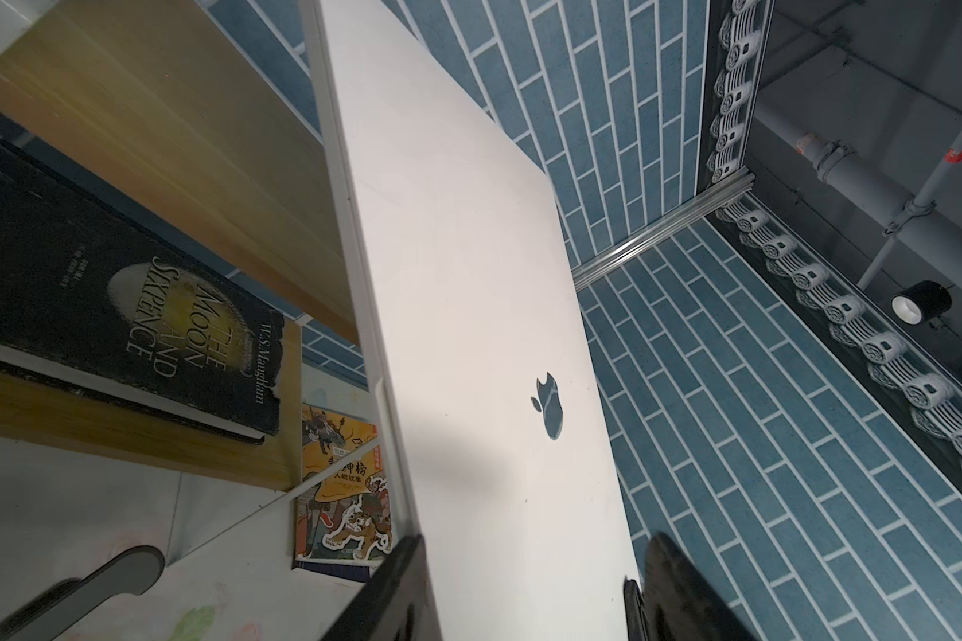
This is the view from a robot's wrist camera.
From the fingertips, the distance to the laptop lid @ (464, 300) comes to 8.1 centimetres.
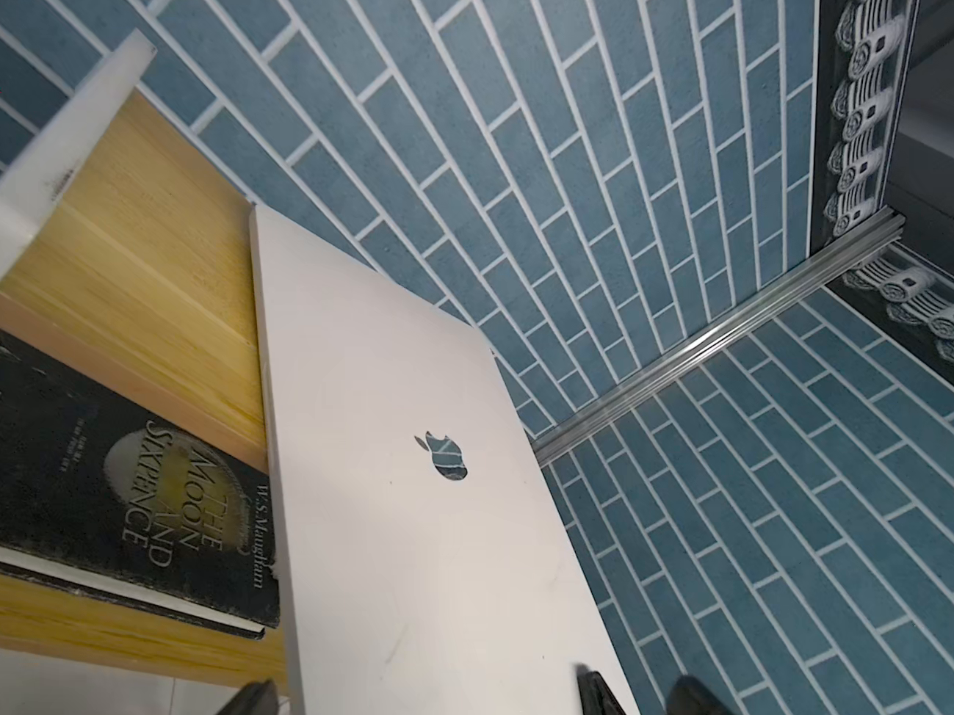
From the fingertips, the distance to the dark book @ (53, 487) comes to 30.2 centimetres.
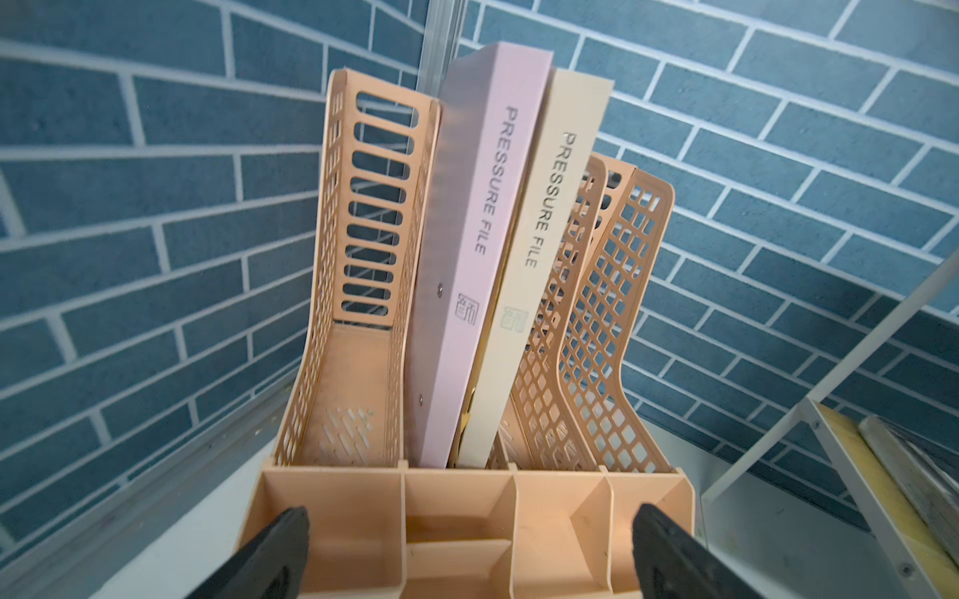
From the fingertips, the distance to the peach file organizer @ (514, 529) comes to 16.9 centimetres.
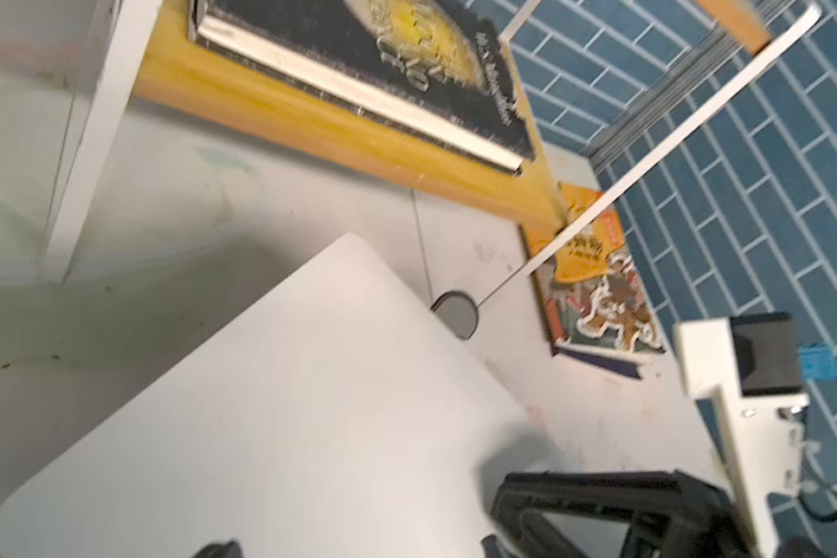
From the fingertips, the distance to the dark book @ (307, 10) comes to 28.8 centimetres.
